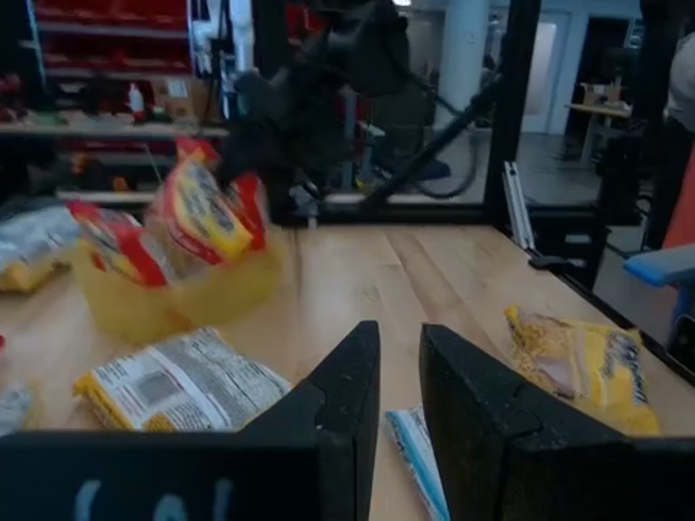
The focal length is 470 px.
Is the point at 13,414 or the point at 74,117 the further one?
the point at 74,117

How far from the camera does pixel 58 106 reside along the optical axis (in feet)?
10.296

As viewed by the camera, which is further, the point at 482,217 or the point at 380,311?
the point at 482,217

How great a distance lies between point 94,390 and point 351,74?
32.3cm

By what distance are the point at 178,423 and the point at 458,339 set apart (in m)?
0.251

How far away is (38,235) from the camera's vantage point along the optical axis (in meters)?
0.561

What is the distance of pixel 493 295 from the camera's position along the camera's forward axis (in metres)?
0.549

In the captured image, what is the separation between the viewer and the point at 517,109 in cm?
73.3

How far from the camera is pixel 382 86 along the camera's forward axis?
0.425 metres

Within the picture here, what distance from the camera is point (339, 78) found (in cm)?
45.4

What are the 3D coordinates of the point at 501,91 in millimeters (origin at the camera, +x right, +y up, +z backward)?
(242, 264, -725)

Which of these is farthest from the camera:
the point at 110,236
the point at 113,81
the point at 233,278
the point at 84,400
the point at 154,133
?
the point at 113,81

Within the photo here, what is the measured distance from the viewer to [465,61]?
4.348 m

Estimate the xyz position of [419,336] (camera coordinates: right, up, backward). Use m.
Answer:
(0.071, -0.075, -0.459)

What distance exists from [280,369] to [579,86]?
183.89 inches

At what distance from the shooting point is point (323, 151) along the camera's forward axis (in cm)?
48.3

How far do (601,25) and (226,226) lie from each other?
4.770m
